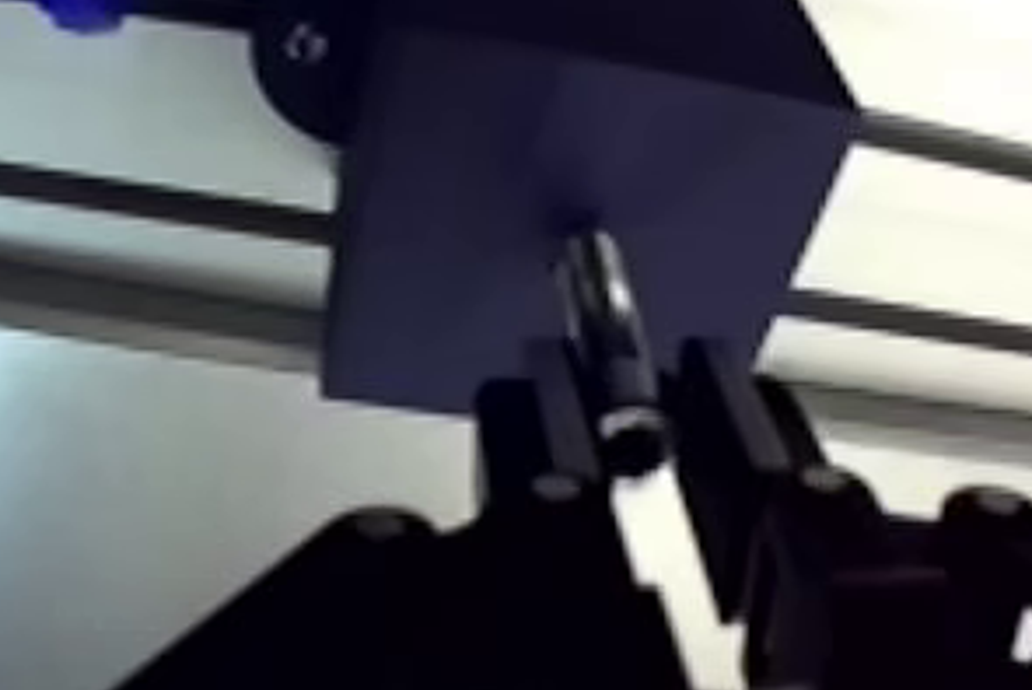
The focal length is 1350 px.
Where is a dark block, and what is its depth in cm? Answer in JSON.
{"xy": [606, 89], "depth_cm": 19.9}
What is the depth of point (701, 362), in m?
0.17
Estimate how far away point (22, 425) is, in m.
0.32
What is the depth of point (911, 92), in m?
0.28
